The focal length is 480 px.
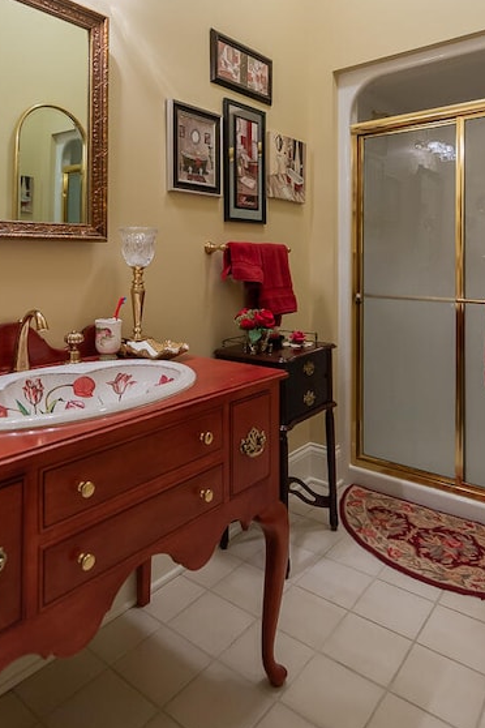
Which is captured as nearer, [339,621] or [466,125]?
[339,621]

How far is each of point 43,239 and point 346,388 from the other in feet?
5.90

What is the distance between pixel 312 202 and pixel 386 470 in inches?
58.0

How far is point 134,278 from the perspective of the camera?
158cm

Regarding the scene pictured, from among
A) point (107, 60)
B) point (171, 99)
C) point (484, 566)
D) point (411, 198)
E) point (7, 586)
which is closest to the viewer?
point (7, 586)

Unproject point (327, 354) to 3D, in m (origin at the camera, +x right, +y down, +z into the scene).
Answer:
(0.38, -0.07, 2.19)

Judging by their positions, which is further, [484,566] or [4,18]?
[484,566]

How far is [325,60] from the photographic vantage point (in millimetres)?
2326

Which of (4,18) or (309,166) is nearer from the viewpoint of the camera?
(4,18)

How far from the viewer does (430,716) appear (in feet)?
4.89

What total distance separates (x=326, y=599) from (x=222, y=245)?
1362 mm

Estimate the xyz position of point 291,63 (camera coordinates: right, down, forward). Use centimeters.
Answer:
(26, -156, 225)

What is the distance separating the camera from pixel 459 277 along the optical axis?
242 cm

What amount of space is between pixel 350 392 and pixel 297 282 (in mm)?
651

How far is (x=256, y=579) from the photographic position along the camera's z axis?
6.58 feet

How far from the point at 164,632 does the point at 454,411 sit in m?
1.68

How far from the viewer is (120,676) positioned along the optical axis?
63.1 inches

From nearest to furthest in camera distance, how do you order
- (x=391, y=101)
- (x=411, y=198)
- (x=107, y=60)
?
1. (x=107, y=60)
2. (x=411, y=198)
3. (x=391, y=101)

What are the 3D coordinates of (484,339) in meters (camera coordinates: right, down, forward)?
(1.20, -0.15, 2.46)

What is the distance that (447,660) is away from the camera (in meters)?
1.67

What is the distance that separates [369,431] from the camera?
279 cm

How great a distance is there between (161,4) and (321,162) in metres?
1.18

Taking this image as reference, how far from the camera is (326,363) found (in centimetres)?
221
